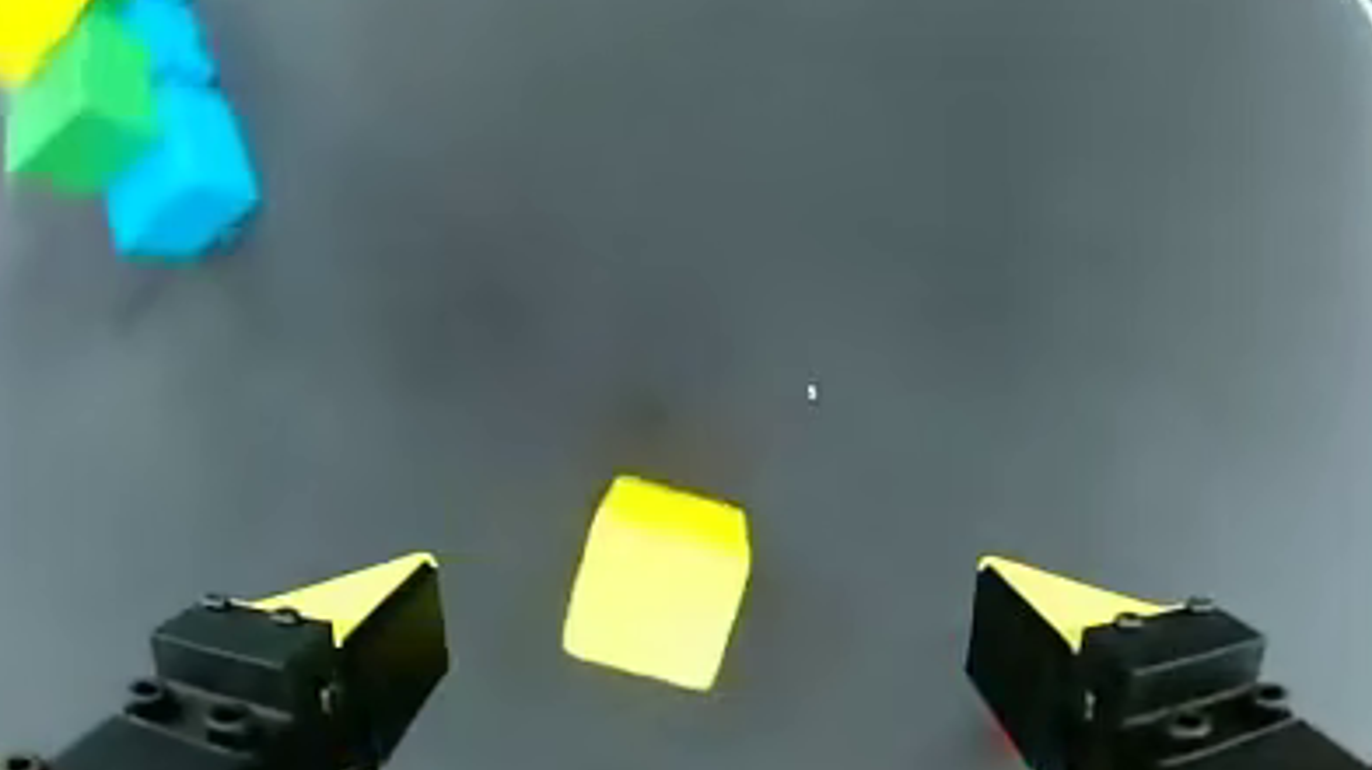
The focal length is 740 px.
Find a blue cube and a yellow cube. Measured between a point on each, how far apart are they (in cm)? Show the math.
Blue cube: at (183, 197), depth ≈ 13.9 cm
Yellow cube: at (656, 596), depth ≈ 13.0 cm
Offset in the image plane ≈ 13.7 cm
Depth offset = 13.9 − 13.0 = 0.9 cm
Straight-line distance = √(offset in the image plane² + depth offset²) = √(13.7² + 0.9²) = 13.7 cm
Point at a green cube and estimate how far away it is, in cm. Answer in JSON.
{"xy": [82, 124], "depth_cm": 11.0}
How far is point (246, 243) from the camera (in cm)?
16.4
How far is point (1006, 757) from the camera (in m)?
0.156
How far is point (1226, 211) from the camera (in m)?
0.159
